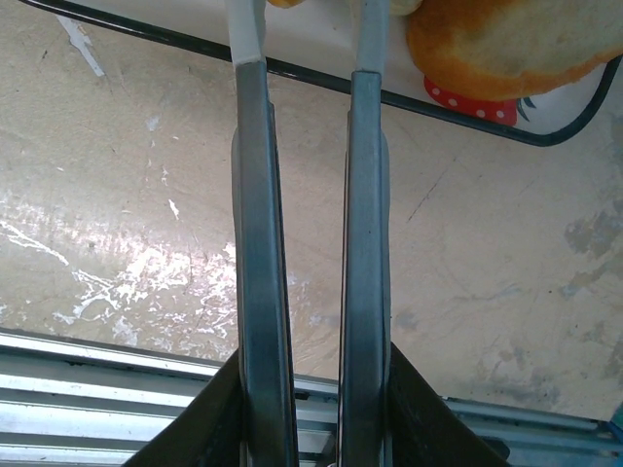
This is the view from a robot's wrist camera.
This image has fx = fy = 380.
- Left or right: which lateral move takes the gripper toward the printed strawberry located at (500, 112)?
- Right.
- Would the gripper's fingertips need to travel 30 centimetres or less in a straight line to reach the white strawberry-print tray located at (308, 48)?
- Yes.
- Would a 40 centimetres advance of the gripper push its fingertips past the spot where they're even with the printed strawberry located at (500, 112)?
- Yes.
